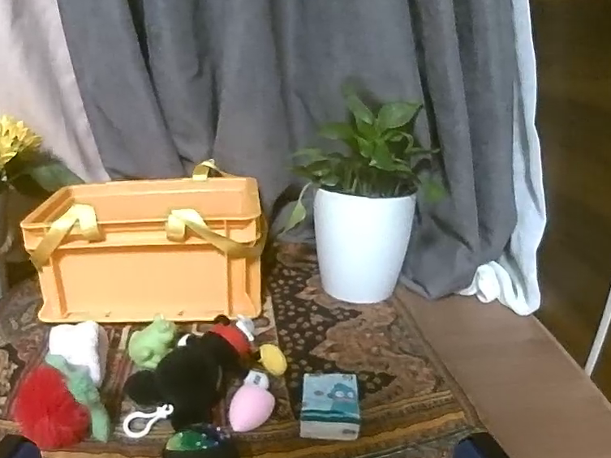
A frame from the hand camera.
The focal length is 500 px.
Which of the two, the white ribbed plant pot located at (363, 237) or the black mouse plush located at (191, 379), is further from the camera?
The white ribbed plant pot is deeper.
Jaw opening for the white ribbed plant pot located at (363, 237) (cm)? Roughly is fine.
About 12 centimeters across.
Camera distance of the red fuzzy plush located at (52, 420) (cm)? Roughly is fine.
Roughly 41 centimeters from the viewpoint.
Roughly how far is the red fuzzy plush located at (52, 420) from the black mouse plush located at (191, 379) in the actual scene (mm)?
Somewhere around 136 millimeters.
